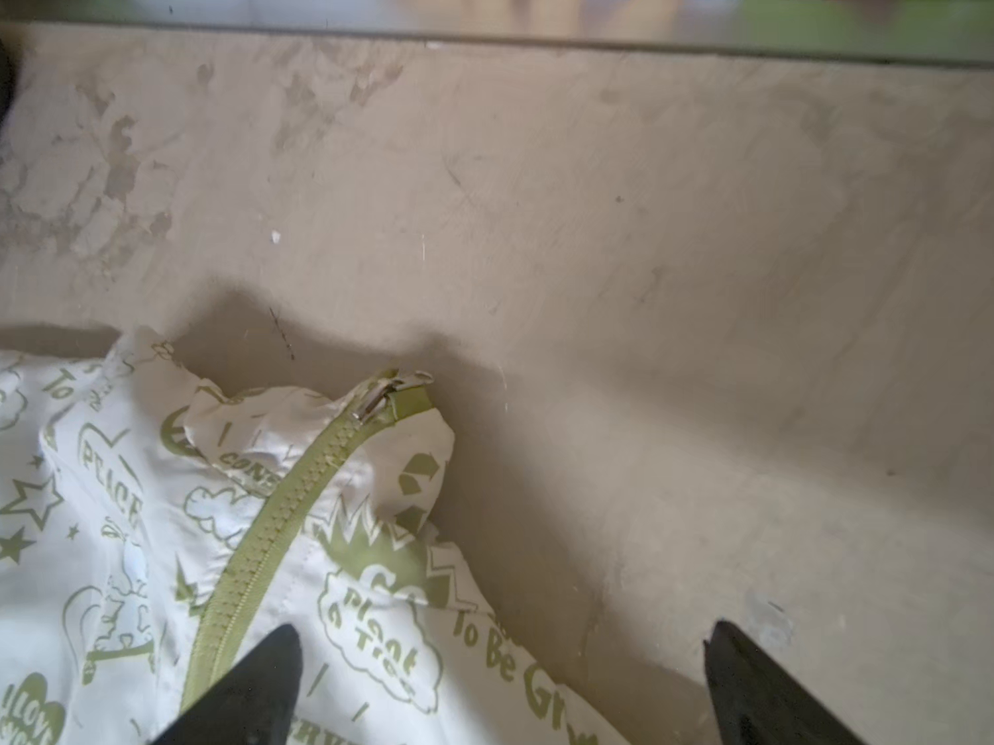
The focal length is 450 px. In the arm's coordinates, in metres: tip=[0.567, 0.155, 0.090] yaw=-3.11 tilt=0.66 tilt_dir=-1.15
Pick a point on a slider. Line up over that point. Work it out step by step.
Slider: pixel (378, 398)
Spot straight below the gripper: (558, 571)
Gap right in the image ≈ -0.057 m
Gap up in the image ≈ 0.058 m
Image right, in the arm's axes = (cos(yaw), sin(yaw)) = (cos(-3.11), sin(-3.11)) = (-1.000, -0.032)
Image up, in the arm's axes = (-sin(yaw), cos(yaw)) = (0.032, -1.000)
Move = gap right · image right + gap up · image up = -0.057 · (-1.000, -0.032) + 0.058 · (0.032, -1.000) = (0.059, -0.056) m
Goal = tip + move = (0.567, 0.155) + (0.059, -0.056) = (0.626, 0.099) m
Distance to move = √(0.059² + (-0.056)²) = 0.081 m
Lined up already (within 0.02 m)? 0.081 ≥ 0.02, so no
